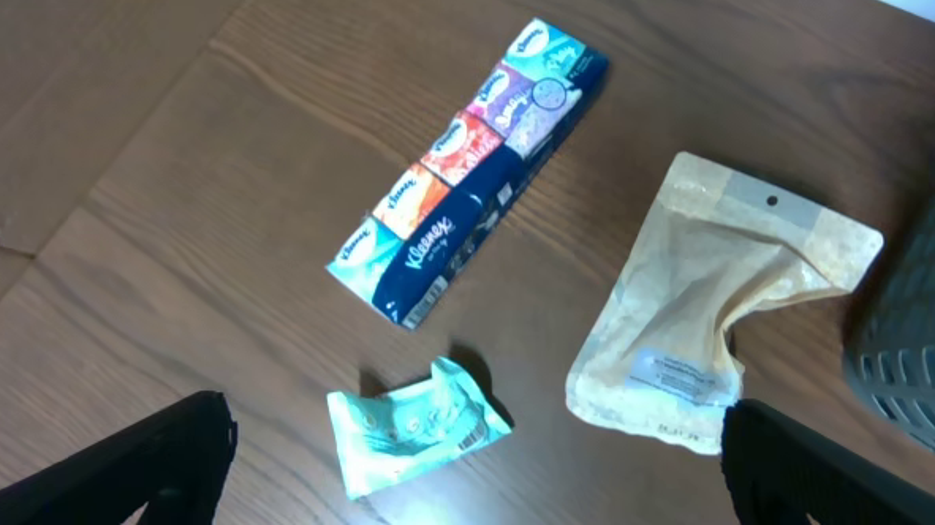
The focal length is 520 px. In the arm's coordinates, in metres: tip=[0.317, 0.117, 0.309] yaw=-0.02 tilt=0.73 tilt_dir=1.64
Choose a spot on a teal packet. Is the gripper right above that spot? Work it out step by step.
Teal packet: at (404, 430)
Spot straight below the gripper: (506, 392)
Gap right in the image ≈ -0.075 m
Gap up in the image ≈ -0.028 m
Image right, in the arm's axes = (cos(yaw), sin(yaw)) = (cos(-0.02), sin(-0.02)) = (1.000, -0.020)
Image up, in the arm's axes = (-sin(yaw), cos(yaw)) = (0.020, 1.000)
Move = gap right × image right + gap up × image up = -0.075 × (1.000, -0.020) + (-0.028) × (0.020, 1.000) = (-0.076, -0.026) m
Goal = tip + move = (0.317, 0.117) + (-0.076, -0.026) = (0.241, 0.091) m
Length of the move = √((-0.076)² + (-0.026)²) = 0.080 m
Lined up (within 0.02 m)? 0.080 ≥ 0.02, so no
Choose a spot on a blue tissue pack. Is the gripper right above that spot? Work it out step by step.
Blue tissue pack: at (394, 269)
Spot straight below the gripper: (506, 392)
Gap right in the image ≈ -0.080 m
Gap up in the image ≈ 0.086 m
Image right, in the arm's axes = (cos(yaw), sin(yaw)) = (cos(-0.02), sin(-0.02)) = (1.000, -0.020)
Image up, in the arm's axes = (-sin(yaw), cos(yaw)) = (0.020, 1.000)
Move = gap right × image right + gap up × image up = -0.080 × (1.000, -0.020) + 0.086 × (0.020, 1.000) = (-0.078, 0.088) m
Goal = tip + move = (0.317, 0.117) + (-0.078, 0.088) = (0.239, 0.205) m
Length of the move = √((-0.078)² + 0.088²) = 0.118 m
Lined up (within 0.02 m)? 0.118 ≥ 0.02, so no
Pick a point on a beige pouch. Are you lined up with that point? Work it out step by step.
Beige pouch: at (742, 250)
Spot straight below the gripper: (506, 392)
Gap right in the image ≈ 0.175 m
Gap up in the image ≈ 0.102 m
Image right, in the arm's axes = (cos(yaw), sin(yaw)) = (cos(-0.02), sin(-0.02)) = (1.000, -0.020)
Image up, in the arm's axes = (-sin(yaw), cos(yaw)) = (0.020, 1.000)
Move = gap right × image right + gap up × image up = 0.175 × (1.000, -0.020) + 0.102 × (0.020, 1.000) = (0.177, 0.098) m
Goal = tip + move = (0.317, 0.117) + (0.177, 0.098) = (0.494, 0.215) m
Length of the move = √(0.177² + 0.098²) = 0.202 m
Lined up (within 0.02 m)? 0.202 ≥ 0.02, so no
